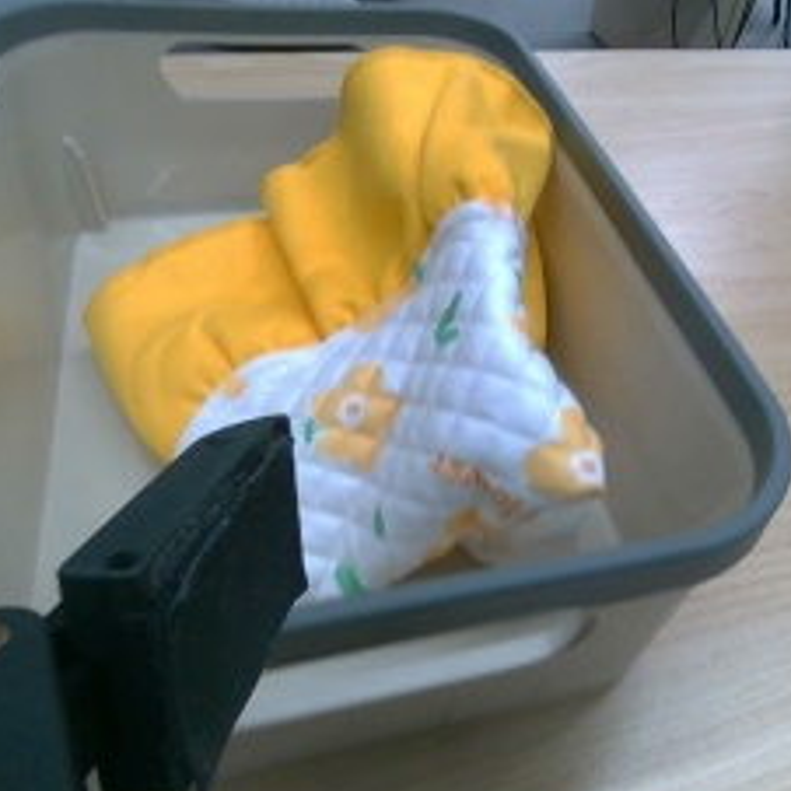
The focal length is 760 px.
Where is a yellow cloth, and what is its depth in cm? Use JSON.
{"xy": [246, 292], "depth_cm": 25.6}
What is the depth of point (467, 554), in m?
0.24
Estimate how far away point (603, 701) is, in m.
0.22
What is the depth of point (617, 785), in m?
0.20
